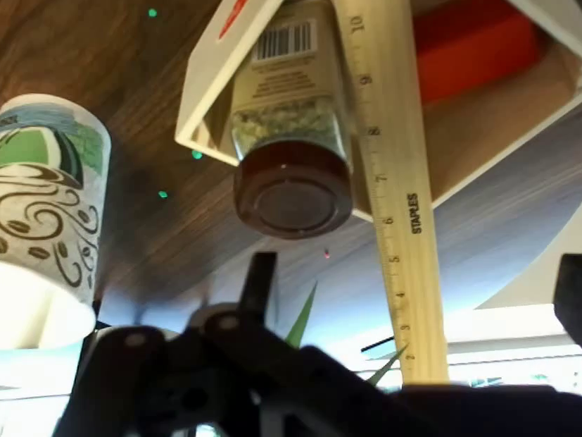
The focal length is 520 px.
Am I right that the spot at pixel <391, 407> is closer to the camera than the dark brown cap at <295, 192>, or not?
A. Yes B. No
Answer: A
